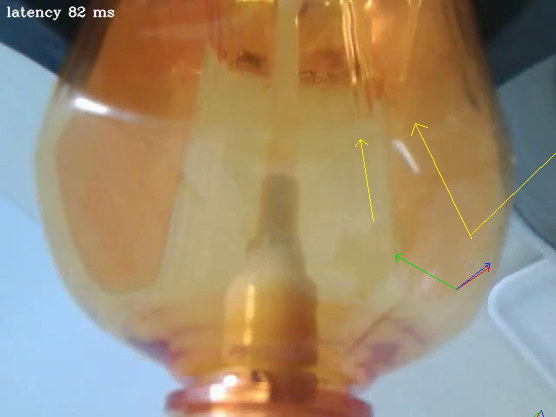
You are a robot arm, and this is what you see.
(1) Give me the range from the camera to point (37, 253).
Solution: Approx. 46.7 cm
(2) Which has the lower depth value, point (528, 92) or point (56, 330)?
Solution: Point (528, 92)
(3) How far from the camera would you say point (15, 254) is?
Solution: Approx. 45.2 cm
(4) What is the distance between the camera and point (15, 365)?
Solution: Approx. 39.6 cm
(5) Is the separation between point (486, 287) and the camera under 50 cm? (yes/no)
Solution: Yes
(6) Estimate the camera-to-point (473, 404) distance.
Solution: Approx. 41.8 cm
